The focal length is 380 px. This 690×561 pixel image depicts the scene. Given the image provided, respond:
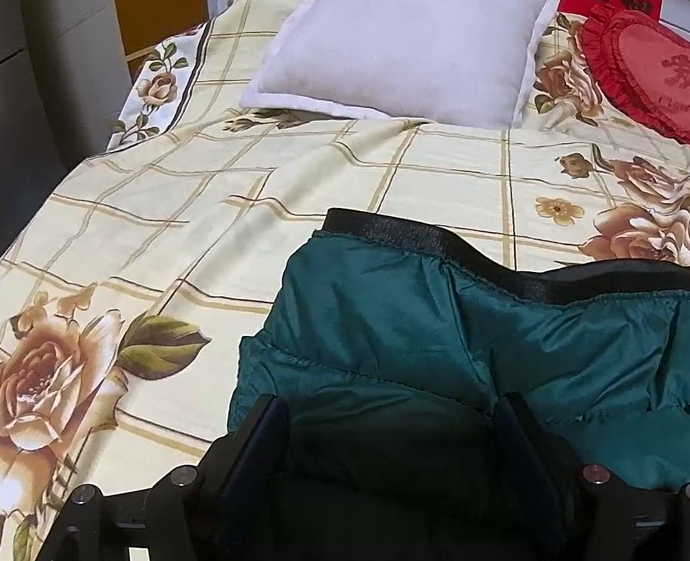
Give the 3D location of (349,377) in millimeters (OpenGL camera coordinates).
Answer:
(1, -34, -127)

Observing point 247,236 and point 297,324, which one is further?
point 247,236

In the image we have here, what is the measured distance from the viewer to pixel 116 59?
0.89 meters

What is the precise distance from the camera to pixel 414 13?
1.373 ft

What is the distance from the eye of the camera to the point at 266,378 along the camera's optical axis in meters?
0.13

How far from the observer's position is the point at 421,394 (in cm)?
11.7

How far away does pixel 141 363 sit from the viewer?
20.3 centimetres

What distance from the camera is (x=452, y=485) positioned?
10.0 cm

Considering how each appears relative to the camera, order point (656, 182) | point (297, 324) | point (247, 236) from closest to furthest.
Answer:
point (297, 324) < point (247, 236) < point (656, 182)

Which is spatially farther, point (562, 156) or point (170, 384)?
point (562, 156)

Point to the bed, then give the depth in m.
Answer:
[160, 236], 0.304 m

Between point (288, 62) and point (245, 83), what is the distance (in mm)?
139

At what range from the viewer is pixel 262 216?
288 millimetres

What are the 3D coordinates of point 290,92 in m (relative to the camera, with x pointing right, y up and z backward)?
(-0.083, 0.263, -0.478)

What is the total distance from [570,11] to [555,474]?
3.028 ft

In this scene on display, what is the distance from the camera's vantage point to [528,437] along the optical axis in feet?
0.27

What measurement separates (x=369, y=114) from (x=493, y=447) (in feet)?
1.48

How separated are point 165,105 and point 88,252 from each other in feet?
1.41
